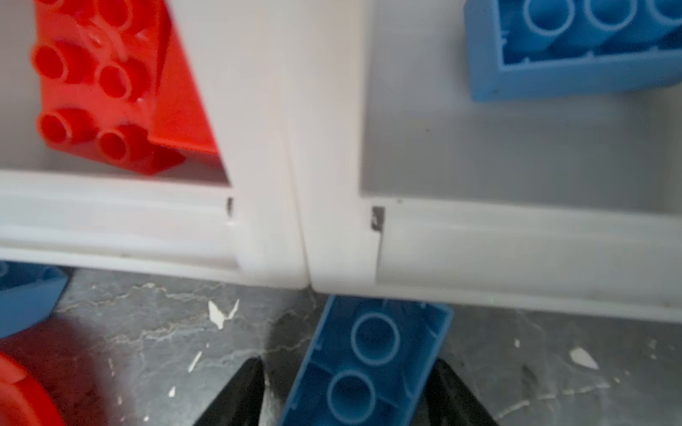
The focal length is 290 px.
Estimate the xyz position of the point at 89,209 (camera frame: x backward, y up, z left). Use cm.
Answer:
(-6.4, 0.1, 5.5)

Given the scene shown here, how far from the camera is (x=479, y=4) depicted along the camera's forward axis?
0.080 m

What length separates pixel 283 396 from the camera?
0.102 metres

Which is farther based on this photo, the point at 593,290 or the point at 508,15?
the point at 508,15

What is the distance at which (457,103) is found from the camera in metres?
0.098

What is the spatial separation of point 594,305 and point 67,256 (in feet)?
0.418

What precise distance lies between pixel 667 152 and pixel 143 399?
0.644ft

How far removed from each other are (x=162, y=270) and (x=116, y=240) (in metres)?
0.012

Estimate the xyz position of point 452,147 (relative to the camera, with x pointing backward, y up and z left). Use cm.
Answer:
(-9.8, 2.1, -3.9)

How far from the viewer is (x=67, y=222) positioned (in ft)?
0.220

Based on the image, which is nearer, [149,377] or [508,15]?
[508,15]

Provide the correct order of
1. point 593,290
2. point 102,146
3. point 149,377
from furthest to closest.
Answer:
1. point 149,377
2. point 102,146
3. point 593,290

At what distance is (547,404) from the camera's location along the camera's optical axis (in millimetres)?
94

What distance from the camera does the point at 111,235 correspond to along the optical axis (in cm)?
6.8

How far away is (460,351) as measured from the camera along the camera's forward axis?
97mm

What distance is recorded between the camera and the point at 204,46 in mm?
32

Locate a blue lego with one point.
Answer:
[362,386]

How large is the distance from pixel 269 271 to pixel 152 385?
8.0 cm
